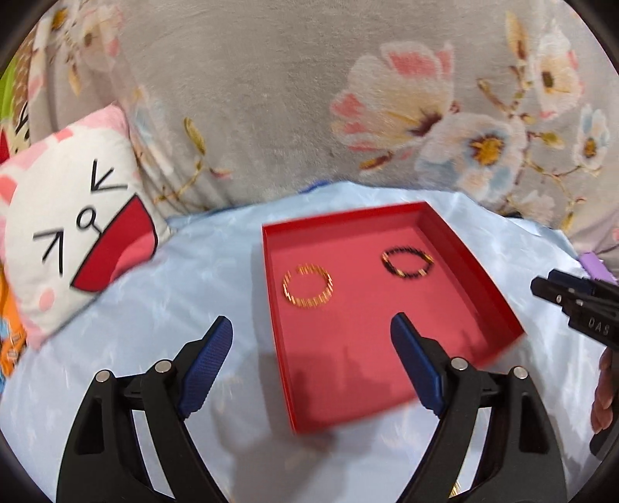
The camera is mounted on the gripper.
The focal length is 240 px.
Prompt: Does the camera see pixel 195,212 from a shorter distance than pixel 399,148?
Response: no

Prompt: Give the depth of pixel 285,181 relative to the camera. Report lengths in centimetres. Number only.
Response: 38.9

Prompt: farther from camera: pixel 195,149 than pixel 377,356?
Response: yes

Prompt: Has pixel 302,84 got more than 50 cm of space between it and the camera?
Response: no

Prompt: Say how far pixel 377,356 is from pixel 399,148. Report lengths in centimetres. Number only.
Response: 29.1

